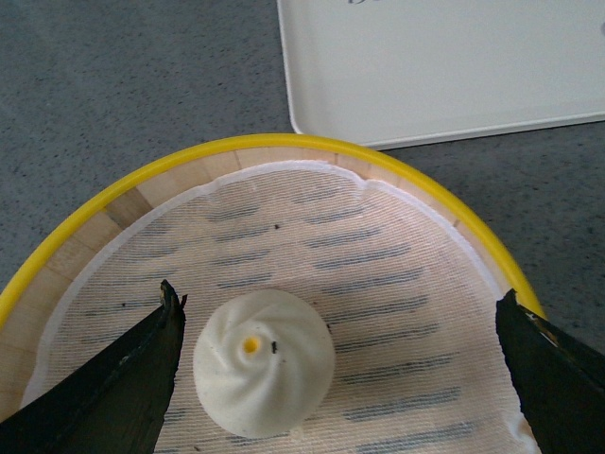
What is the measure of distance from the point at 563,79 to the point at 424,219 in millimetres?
204

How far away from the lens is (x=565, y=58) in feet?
0.954

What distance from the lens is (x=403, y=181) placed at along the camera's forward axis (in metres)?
0.171

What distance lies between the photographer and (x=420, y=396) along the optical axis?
0.508 ft

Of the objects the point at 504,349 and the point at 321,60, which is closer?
the point at 504,349

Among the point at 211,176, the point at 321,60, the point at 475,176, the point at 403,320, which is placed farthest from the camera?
the point at 321,60

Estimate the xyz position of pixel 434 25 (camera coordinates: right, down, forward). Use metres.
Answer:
(0.115, -0.180, 0.325)

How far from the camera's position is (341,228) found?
0.644 ft

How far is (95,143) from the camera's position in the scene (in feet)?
0.933

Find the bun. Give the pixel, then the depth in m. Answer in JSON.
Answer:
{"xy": [264, 364], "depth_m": 0.133}

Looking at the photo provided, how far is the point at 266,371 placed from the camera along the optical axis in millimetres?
132

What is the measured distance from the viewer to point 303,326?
145mm

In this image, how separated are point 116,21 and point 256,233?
0.316 meters

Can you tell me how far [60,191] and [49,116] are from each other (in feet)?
0.288

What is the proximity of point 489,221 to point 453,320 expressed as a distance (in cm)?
8.5

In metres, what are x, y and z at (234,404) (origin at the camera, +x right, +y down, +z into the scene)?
(-0.024, 0.060, 0.133)

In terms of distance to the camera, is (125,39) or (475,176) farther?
(125,39)

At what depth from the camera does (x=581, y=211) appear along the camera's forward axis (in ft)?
0.732
